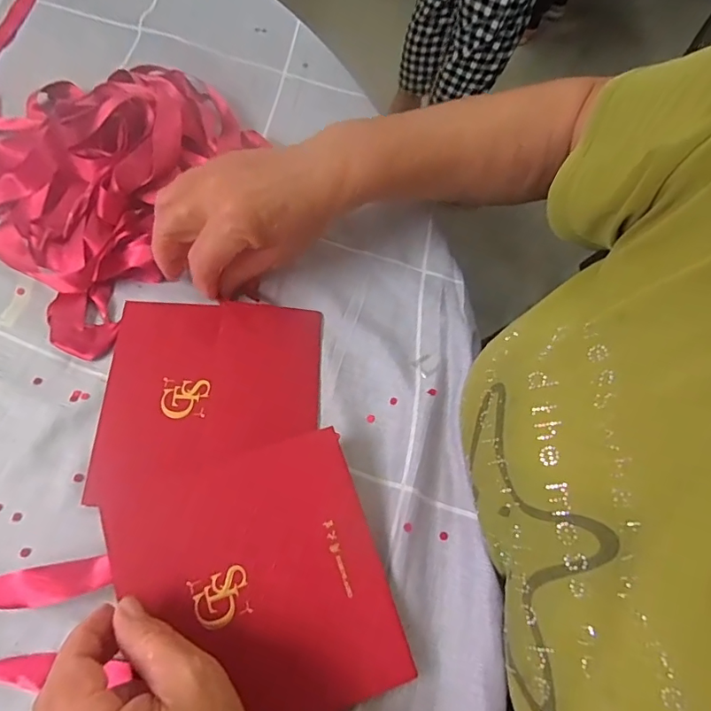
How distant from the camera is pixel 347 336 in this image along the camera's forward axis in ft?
1.160

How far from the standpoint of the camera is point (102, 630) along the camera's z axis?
0.230 meters

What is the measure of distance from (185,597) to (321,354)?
0.553ft

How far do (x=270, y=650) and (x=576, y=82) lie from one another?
407mm

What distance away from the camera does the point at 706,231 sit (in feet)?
0.675

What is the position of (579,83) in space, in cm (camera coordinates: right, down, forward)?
(15.5, -18.9, 34.7)

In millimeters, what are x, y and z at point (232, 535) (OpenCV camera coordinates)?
(-70, 101, 277)

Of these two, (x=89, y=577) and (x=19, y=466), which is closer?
(x=89, y=577)

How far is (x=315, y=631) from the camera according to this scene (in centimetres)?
26.3

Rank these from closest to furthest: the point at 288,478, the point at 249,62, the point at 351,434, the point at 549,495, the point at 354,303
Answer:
the point at 549,495 → the point at 288,478 → the point at 351,434 → the point at 354,303 → the point at 249,62

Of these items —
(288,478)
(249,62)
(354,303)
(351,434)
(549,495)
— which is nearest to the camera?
(549,495)

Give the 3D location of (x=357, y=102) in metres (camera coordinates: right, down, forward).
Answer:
(0.000, -0.235, 0.457)

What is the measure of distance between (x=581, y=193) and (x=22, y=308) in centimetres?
38.3

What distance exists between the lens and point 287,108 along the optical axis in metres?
0.472

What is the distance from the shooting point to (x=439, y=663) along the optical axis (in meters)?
0.275

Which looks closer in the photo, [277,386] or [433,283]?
[277,386]

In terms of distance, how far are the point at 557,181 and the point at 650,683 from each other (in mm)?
265

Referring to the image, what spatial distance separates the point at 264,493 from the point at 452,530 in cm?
11.7

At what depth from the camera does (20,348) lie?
0.338 m

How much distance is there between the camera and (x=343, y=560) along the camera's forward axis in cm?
27.7

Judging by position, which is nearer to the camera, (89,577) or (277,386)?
(89,577)

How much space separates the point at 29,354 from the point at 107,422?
0.271 feet

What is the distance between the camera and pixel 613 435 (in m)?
0.231
